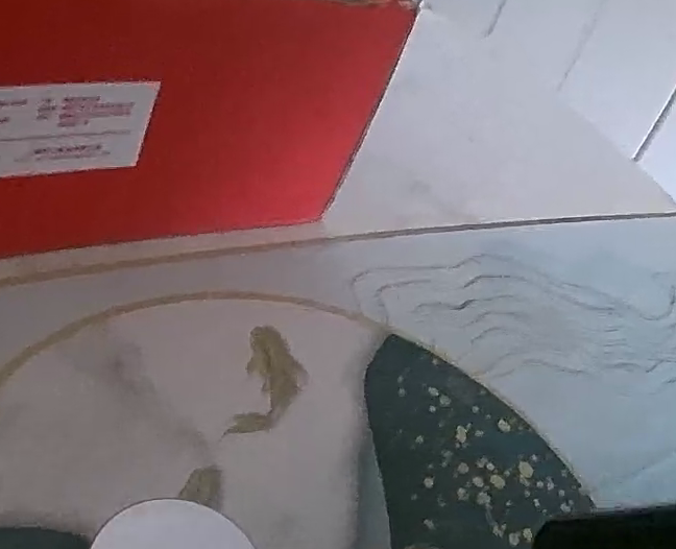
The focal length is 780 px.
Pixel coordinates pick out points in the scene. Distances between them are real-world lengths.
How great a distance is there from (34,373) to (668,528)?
19.2 centimetres

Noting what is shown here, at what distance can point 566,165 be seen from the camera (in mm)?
516

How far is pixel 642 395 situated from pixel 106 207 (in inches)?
10.04

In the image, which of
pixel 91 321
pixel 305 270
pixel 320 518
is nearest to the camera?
pixel 320 518

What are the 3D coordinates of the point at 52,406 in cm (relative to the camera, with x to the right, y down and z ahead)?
(-8.6, 3.9, 22.3)

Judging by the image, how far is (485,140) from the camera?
1.604ft

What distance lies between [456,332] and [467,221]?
3.62 inches

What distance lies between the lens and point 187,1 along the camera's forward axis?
0.729 ft

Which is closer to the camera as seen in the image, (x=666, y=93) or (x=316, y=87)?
(x=316, y=87)

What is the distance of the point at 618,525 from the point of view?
19.5cm

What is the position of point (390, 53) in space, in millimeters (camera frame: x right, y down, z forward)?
(22, -83, 287)

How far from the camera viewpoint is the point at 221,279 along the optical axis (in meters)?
0.294

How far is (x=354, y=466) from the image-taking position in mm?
251

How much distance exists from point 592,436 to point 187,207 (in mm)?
189

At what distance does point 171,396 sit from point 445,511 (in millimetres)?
99

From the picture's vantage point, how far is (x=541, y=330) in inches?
13.95

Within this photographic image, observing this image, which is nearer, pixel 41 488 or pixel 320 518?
pixel 41 488

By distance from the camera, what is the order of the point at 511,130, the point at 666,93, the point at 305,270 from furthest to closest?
1. the point at 666,93
2. the point at 511,130
3. the point at 305,270

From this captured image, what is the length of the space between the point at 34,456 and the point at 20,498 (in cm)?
1.5

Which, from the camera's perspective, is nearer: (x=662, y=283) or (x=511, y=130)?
(x=662, y=283)

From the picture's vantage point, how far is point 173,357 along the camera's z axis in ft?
0.838

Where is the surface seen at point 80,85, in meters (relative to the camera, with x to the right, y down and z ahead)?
(-0.075, -0.059, 0.223)

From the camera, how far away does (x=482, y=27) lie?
2.528 metres
